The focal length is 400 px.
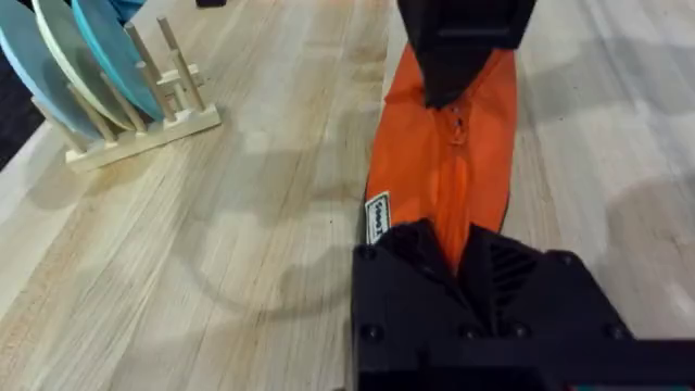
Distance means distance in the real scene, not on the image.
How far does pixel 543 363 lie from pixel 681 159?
31.4cm

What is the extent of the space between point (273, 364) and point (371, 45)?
13.20 inches

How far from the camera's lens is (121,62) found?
0.290m

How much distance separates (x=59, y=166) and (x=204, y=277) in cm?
18.3

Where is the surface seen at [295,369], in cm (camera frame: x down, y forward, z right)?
(9.9, 23.0, -2.8)

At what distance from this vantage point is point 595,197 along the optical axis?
294mm

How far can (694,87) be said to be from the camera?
1.195ft

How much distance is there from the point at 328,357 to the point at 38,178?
0.941ft

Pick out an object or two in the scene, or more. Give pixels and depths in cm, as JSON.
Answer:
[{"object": "orange fabric", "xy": [413, 163], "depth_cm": 20.9}]

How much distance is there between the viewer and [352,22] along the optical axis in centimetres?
45.6

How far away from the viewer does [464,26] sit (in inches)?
5.05

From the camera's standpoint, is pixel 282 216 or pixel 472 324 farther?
pixel 282 216

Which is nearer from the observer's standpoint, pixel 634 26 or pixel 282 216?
pixel 282 216

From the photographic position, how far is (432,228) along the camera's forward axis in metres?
0.184

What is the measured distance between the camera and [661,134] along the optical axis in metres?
0.331

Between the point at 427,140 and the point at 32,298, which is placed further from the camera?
the point at 32,298

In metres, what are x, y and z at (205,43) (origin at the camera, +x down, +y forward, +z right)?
(-0.174, 0.443, -0.155)

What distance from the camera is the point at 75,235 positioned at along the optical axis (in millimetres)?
294
